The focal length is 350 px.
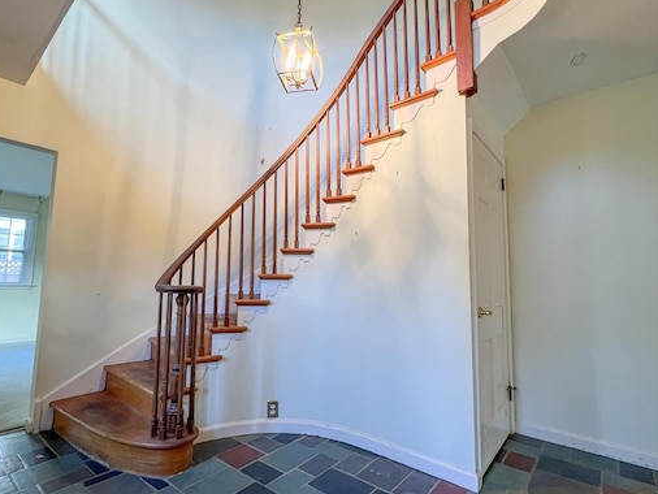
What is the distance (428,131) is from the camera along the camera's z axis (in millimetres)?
2158

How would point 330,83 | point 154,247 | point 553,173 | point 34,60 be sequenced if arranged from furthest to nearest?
point 330,83 → point 154,247 → point 553,173 → point 34,60

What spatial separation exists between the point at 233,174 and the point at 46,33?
1.81m

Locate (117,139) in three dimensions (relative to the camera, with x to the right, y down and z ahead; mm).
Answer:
(-1820, -921, 2910)

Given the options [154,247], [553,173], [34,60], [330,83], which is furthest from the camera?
[330,83]

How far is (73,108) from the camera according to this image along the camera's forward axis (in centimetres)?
266

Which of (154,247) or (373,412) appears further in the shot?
(154,247)

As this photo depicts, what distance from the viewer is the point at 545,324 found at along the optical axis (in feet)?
8.52

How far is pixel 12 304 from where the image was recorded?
224 inches

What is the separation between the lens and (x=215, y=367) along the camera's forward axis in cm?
243

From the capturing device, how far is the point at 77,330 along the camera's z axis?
268cm

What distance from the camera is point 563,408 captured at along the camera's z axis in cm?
249

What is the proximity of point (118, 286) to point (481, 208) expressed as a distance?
293cm

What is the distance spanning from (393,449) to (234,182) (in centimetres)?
275

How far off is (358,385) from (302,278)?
836 millimetres

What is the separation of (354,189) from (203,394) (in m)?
1.78

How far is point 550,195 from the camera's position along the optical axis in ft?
8.60

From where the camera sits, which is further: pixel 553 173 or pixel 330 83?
pixel 330 83

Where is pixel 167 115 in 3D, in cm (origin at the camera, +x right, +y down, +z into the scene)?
(-154, -125, 322)

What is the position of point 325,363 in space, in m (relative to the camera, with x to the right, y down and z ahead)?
(-0.03, 0.83, 2.46)

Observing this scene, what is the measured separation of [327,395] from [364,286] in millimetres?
838

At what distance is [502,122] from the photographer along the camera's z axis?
8.70 ft

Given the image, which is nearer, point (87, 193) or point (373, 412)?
point (373, 412)
